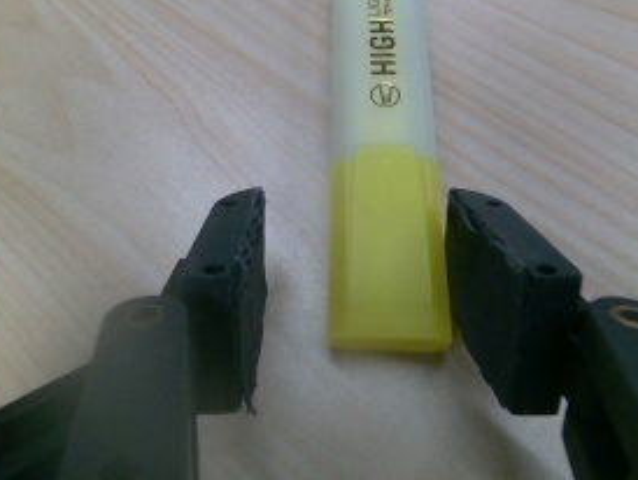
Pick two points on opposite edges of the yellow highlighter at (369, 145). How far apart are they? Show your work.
Physical size ≈ 2.4 cm
Endpoints: (331, 145), (436, 145)
Size in pixels = 436 - 331 = 105 px
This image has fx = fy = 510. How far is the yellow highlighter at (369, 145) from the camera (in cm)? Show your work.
Depth = focal length × physical size / size in pixels = 510 × 2.4 / 105 = 11.7 cm
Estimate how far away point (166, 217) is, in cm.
12.3
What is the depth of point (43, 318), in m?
0.113
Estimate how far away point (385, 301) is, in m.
0.096
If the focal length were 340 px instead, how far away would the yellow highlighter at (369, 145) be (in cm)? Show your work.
Depth = focal length × physical size / size in pixels = 340 × 2.4 / 105 = 7.8 cm
